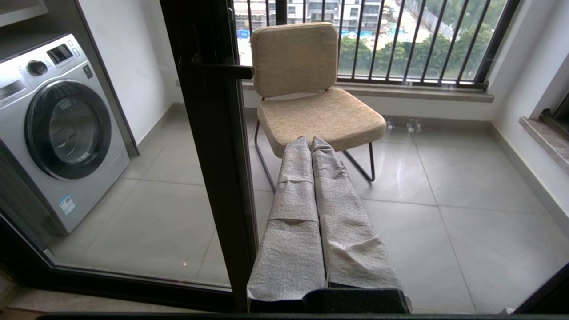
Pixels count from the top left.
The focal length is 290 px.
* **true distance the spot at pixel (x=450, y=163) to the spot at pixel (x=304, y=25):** 4.0 ft
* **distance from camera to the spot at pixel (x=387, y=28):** 6.2 ft
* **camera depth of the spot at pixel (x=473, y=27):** 6.0 ft
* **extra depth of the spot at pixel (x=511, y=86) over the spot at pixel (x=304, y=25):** 1.1 ft
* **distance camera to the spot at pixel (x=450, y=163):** 6.0 ft
